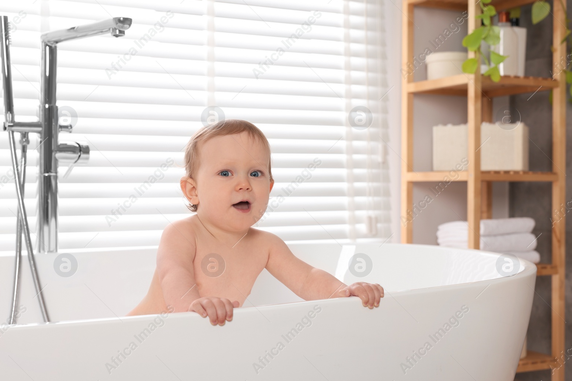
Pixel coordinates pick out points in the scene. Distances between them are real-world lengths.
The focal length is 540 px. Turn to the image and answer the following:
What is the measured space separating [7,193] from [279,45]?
899 mm

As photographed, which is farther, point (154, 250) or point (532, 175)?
point (532, 175)

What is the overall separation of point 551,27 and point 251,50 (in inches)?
39.6

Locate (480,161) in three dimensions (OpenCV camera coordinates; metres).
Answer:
(0.59, -0.09, 1.62)

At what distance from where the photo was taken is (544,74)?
1.82 m

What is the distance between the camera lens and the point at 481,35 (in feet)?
5.06

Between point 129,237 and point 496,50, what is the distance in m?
1.22

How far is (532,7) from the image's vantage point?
6.11ft

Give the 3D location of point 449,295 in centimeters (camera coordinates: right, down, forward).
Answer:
(24, 15, 78)

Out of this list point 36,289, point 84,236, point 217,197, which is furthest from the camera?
point 84,236

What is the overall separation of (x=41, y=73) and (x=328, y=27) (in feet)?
3.11

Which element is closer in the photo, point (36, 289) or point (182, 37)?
point (36, 289)

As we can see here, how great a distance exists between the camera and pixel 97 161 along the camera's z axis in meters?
1.49

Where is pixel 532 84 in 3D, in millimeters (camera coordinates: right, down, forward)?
(742, -320, 1623)

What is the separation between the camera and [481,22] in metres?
1.72

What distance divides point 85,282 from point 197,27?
2.69 ft

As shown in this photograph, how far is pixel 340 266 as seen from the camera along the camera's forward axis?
1.35 metres

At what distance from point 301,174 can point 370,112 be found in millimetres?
331

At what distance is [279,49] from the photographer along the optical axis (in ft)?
5.61

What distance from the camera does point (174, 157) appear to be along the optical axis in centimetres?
157

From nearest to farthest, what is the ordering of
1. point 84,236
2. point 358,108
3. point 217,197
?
point 217,197, point 84,236, point 358,108

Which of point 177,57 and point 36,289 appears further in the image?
point 177,57

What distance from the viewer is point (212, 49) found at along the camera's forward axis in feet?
5.30
